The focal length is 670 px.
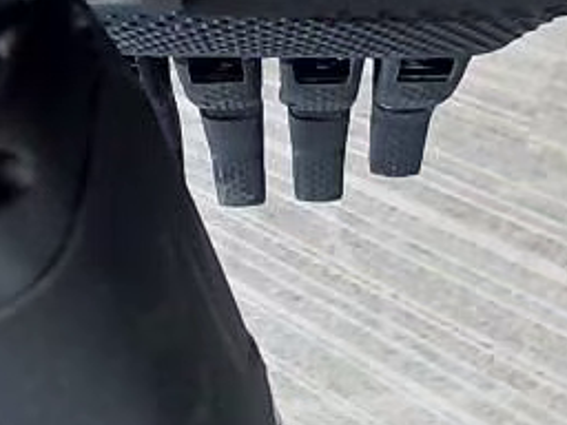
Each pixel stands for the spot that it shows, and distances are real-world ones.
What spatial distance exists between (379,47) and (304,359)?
629 millimetres

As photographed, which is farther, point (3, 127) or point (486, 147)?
point (486, 147)

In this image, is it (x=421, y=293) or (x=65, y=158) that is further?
(x=421, y=293)

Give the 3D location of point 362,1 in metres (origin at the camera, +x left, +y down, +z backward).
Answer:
(-0.009, -0.024, -0.073)

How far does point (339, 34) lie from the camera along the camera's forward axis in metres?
0.09

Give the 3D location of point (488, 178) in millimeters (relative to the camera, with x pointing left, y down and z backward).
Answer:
(-189, -32, -617)

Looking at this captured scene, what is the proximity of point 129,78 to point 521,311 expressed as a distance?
59.6 centimetres

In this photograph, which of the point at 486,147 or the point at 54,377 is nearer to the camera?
the point at 54,377

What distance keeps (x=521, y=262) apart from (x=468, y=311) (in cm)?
6.6

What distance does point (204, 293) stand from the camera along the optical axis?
7.4 centimetres

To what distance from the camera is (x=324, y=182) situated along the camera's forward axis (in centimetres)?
18.8

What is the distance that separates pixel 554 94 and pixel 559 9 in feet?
1.88

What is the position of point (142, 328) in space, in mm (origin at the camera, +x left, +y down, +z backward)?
(13, 10, -64)

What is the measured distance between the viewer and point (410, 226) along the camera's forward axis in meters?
0.65

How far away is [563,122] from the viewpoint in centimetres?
59.6

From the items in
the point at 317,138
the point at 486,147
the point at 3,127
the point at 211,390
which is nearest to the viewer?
the point at 3,127

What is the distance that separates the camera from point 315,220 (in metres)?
0.69

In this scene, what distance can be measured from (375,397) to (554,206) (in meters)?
0.25

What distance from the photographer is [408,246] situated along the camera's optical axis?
0.65 m

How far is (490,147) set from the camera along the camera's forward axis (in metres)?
0.62

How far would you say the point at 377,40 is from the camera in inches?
3.51

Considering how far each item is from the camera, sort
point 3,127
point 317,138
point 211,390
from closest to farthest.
point 3,127 < point 211,390 < point 317,138
